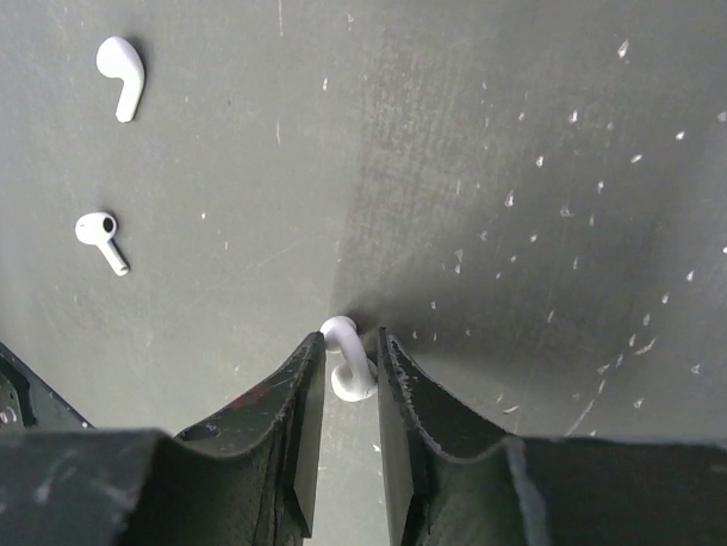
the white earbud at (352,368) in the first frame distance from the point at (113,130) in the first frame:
15.0 centimetres
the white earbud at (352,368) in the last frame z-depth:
15.3 centimetres
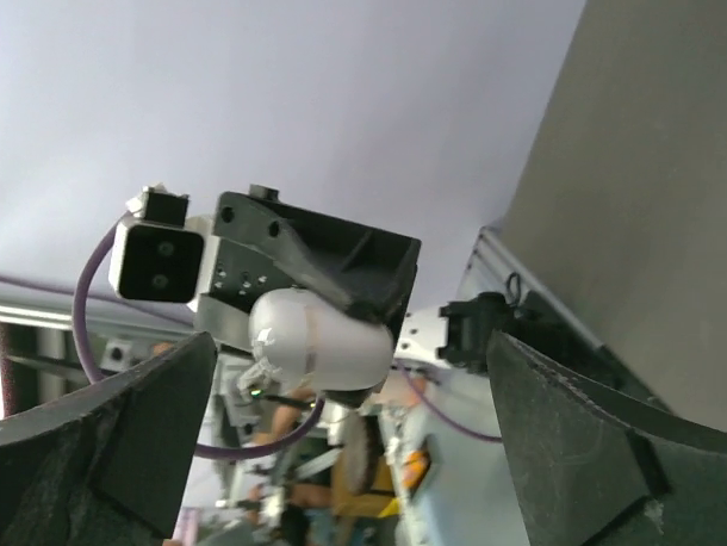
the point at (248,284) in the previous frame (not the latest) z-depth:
18.3 centimetres
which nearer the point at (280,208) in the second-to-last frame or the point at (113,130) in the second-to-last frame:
the point at (280,208) in the second-to-last frame
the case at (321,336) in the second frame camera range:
13.8 centimetres
